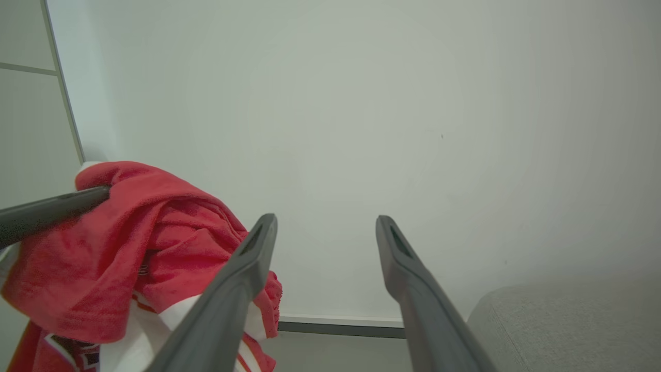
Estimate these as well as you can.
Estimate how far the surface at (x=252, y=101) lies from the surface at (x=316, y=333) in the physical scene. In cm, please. 74.3
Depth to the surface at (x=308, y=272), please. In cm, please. 80.0
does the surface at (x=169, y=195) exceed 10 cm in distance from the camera yep
